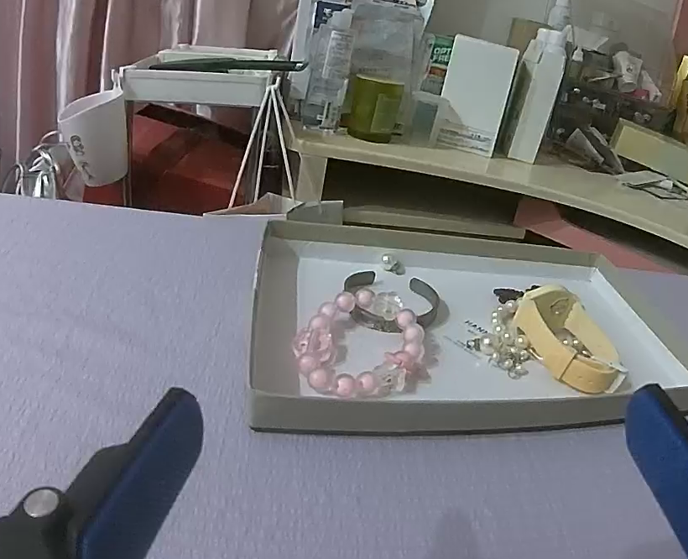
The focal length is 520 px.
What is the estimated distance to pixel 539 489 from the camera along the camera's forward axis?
0.228 metres

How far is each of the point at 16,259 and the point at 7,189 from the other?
563mm

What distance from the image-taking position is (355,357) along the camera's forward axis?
0.305m

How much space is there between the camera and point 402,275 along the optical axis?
401mm

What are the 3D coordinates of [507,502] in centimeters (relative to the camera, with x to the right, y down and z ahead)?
(7.4, 10.7, 22.0)

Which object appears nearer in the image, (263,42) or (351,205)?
(351,205)

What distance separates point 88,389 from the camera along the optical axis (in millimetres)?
246

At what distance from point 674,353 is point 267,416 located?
11.47 inches

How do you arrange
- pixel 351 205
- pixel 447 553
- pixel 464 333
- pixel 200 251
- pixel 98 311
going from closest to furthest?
pixel 447 553, pixel 98 311, pixel 464 333, pixel 200 251, pixel 351 205

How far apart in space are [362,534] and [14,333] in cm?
23.1

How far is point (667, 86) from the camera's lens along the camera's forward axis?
1.010 m

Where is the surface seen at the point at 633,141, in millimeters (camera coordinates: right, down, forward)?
(576, -276, 889)

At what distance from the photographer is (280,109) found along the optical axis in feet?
2.132

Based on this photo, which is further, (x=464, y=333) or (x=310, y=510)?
(x=464, y=333)

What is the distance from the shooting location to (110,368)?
262 millimetres

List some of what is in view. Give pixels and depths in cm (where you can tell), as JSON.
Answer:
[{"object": "pink bead bracelet", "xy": [360, 350]}, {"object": "small pearl", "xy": [388, 261], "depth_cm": 40.0}, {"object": "yellow strap", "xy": [564, 336]}, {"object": "tray", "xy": [477, 420], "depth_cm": 25.2}]

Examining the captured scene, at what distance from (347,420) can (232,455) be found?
0.058 m

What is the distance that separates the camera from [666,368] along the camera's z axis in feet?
1.064
